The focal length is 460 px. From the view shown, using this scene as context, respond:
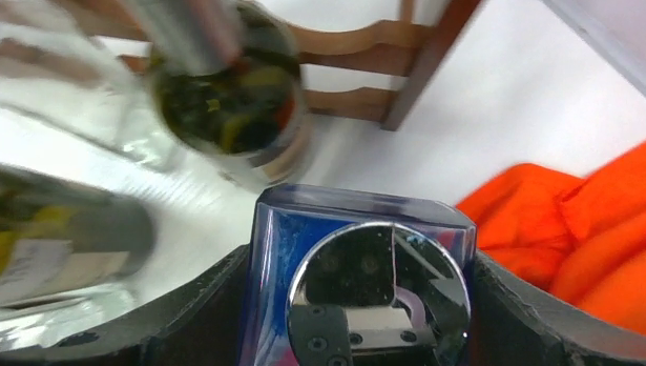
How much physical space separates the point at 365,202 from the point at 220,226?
0.28 m

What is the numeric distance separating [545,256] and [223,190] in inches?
10.85

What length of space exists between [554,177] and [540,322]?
0.35m

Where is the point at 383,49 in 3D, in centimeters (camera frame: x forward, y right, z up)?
(25.9, 3.5, 7.5)

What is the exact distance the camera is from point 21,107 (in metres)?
0.23

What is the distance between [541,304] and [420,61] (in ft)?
0.61

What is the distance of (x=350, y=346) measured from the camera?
110 millimetres

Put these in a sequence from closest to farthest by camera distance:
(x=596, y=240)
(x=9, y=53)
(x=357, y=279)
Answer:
1. (x=357, y=279)
2. (x=9, y=53)
3. (x=596, y=240)

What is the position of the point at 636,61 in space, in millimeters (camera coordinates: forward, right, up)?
(406, 295, 115)

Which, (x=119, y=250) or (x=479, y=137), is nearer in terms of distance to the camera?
(x=119, y=250)

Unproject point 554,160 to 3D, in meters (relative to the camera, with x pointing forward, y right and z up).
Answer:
(0.399, 0.212, 0.021)

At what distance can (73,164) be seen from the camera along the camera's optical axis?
1.310 ft

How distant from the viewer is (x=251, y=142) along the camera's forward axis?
0.715 ft

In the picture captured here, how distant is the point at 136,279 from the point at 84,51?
0.21 m

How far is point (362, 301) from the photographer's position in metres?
0.11

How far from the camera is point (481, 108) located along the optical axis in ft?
1.33

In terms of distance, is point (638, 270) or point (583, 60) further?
point (583, 60)

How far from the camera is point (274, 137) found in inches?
8.79

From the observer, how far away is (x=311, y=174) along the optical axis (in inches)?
15.60

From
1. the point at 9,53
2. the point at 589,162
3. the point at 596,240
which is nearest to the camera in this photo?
the point at 9,53

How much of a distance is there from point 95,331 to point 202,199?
32.1 centimetres

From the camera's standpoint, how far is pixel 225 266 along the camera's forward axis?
0.398 ft

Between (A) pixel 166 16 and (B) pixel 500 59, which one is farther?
(B) pixel 500 59
